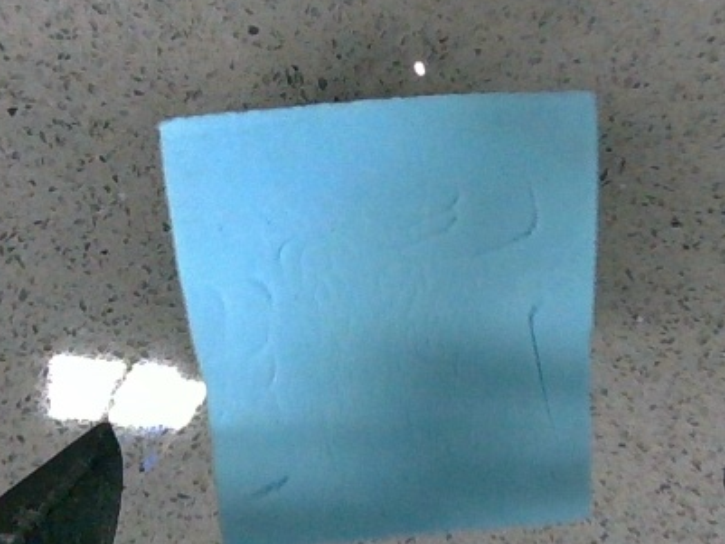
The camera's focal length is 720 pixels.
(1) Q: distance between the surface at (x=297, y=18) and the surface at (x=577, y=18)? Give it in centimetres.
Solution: Estimated: 8.2 cm.
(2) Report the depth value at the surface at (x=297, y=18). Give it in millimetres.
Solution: The surface at (x=297, y=18) sits about 208 mm away.
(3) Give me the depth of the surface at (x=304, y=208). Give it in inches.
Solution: The surface at (x=304, y=208) sits about 3.7 in away.
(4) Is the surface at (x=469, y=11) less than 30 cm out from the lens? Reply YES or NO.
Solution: YES
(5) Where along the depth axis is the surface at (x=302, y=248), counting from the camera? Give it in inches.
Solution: It's roughly 3.7 in from the lens.
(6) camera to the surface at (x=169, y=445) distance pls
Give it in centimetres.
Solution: Close to 20.9 cm.
